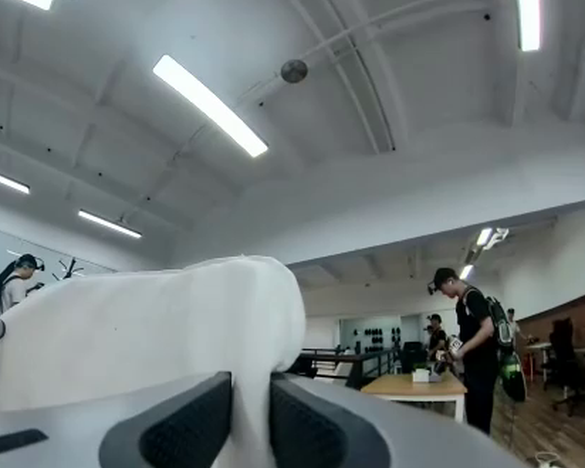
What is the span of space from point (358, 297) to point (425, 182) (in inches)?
174.82

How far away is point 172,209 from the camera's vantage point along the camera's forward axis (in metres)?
4.209

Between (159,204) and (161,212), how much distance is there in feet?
0.519

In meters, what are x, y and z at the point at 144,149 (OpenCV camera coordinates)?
(-2.227, -1.419, 2.815)

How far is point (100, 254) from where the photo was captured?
3.501 m

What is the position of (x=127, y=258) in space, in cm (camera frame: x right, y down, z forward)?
(-377.0, 46.5, 401.0)

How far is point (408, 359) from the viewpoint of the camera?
309.8 centimetres

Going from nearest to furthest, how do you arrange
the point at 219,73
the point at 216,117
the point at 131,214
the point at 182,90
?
1. the point at 182,90
2. the point at 216,117
3. the point at 219,73
4. the point at 131,214

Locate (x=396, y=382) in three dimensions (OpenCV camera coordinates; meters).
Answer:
(1.030, 1.308, 1.667)

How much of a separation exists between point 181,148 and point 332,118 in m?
2.174

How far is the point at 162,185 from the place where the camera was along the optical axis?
3.557 metres

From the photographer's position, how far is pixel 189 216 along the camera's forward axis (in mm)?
4466

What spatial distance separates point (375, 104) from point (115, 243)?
211.56 inches

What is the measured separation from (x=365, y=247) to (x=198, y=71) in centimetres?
264.8

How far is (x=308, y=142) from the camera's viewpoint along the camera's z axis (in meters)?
2.948

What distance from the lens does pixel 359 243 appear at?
7.973 ft

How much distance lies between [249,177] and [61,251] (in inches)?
160.89

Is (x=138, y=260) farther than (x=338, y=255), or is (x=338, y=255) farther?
(x=138, y=260)

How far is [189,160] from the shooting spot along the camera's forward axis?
3.161m

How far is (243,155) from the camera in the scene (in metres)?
3.179

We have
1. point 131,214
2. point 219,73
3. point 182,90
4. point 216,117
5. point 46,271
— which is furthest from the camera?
point 131,214

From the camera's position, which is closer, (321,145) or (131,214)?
(321,145)

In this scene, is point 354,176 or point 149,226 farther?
point 149,226
